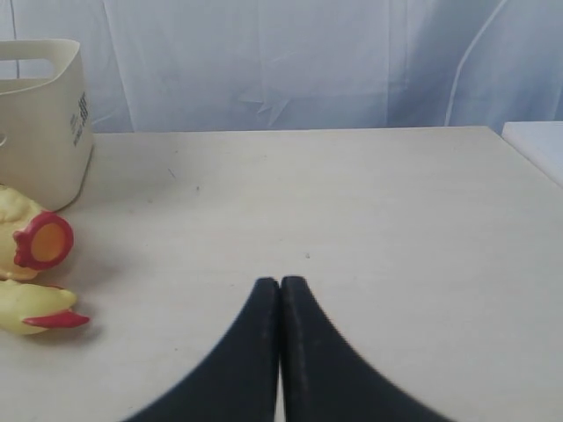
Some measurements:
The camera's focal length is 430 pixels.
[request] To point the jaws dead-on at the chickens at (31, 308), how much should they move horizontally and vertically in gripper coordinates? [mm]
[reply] left: 185 mm and down: 121 mm
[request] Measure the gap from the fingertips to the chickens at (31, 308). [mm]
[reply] about 284 mm
